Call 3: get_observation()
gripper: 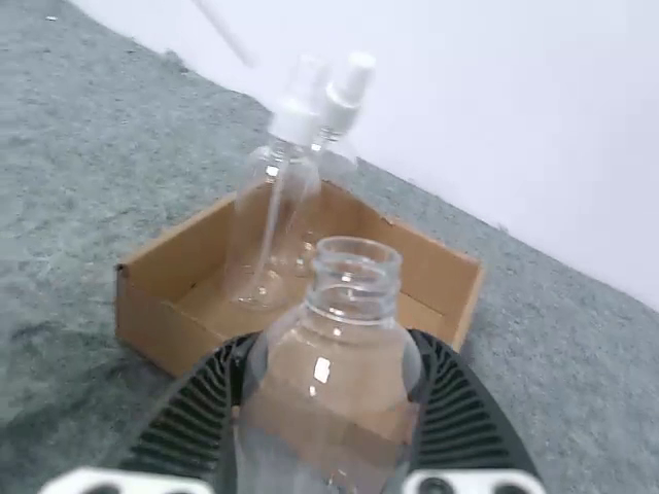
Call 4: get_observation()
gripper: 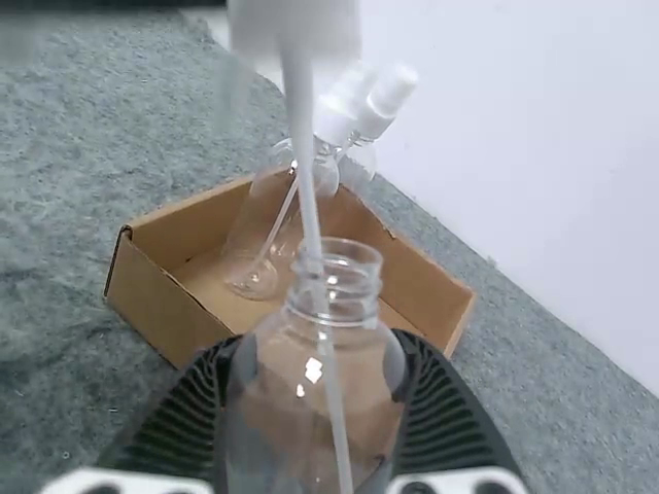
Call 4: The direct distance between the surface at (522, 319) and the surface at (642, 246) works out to 104 mm.
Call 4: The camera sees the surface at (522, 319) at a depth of 358 mm.
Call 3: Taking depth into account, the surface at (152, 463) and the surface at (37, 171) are 300 mm apart.
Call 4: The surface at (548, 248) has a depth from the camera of 386 mm.
